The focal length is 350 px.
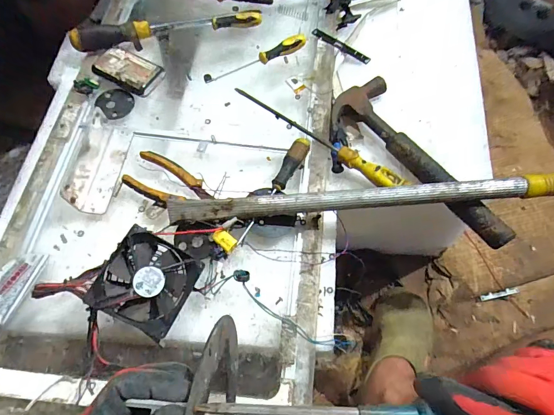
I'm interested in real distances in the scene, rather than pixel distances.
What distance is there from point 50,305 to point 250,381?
0.827 feet

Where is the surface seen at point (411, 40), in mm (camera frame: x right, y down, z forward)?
(233, -290, 599)

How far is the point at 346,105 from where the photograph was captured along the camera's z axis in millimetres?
520

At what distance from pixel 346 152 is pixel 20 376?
0.466 meters

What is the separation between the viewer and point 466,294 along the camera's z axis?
0.697 metres

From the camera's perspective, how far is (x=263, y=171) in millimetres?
487

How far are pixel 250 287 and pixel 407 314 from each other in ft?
1.163

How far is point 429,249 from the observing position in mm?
661

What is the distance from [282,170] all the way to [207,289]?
0.181 metres

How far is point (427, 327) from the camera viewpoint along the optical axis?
0.645 meters

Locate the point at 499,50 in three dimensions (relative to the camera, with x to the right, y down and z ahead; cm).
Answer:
(67.8, -47.8, 105.1)

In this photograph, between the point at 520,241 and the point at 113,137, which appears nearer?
the point at 113,137

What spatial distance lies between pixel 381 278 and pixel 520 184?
0.349 m

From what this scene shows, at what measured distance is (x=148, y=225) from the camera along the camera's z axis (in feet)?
1.479

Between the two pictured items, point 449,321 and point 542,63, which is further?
point 542,63

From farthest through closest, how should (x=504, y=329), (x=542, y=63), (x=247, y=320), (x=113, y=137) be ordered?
(x=542, y=63)
(x=504, y=329)
(x=113, y=137)
(x=247, y=320)

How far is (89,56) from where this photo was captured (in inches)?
22.23

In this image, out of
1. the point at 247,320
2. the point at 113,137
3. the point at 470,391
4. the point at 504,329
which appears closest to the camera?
the point at 470,391

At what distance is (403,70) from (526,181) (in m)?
0.266

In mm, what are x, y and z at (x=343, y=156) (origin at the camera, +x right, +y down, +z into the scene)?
(94, -72, 489)

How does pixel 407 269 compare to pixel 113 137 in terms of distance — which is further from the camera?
pixel 407 269

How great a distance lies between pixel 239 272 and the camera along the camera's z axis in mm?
403

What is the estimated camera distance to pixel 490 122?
37.34 inches
